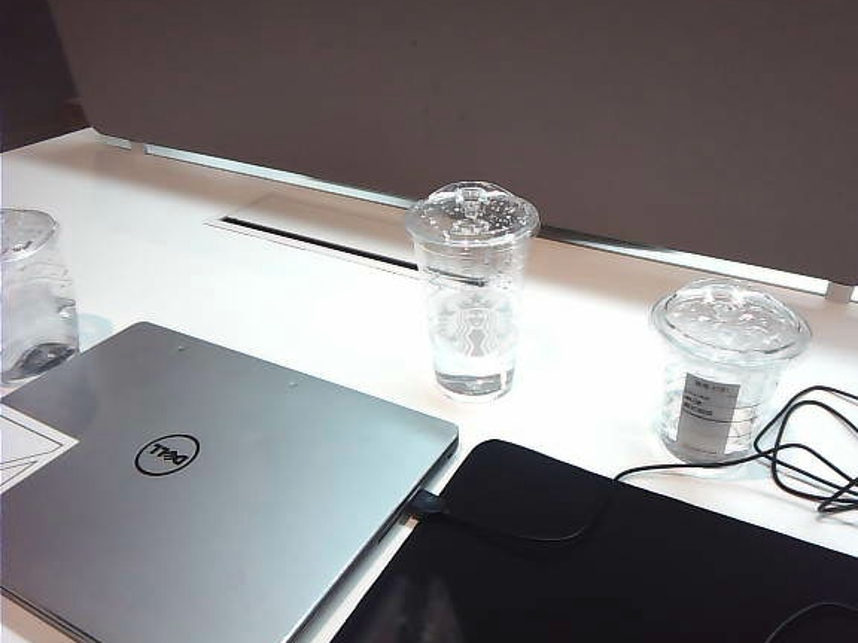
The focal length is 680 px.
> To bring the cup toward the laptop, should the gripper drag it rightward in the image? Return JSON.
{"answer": "no"}
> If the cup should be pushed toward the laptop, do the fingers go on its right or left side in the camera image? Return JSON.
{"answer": "right"}
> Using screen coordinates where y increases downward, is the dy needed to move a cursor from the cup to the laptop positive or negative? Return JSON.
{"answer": "positive"}
